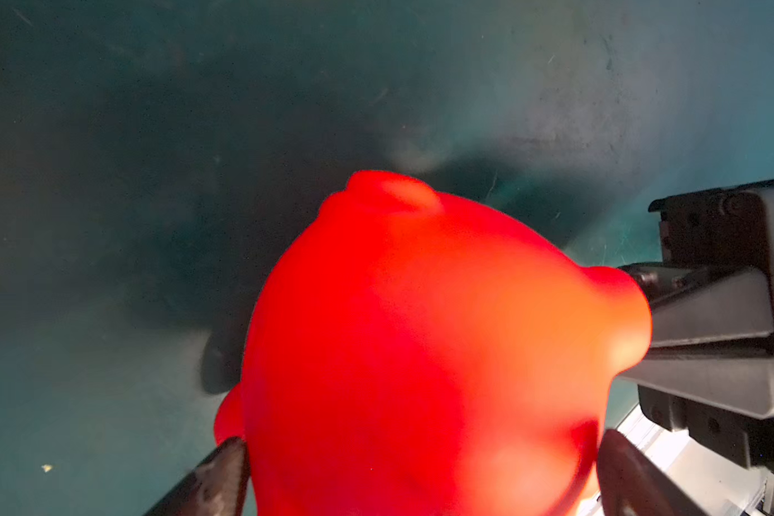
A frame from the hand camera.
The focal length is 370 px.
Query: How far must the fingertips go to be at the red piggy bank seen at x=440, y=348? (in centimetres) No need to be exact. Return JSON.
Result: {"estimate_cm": 3}
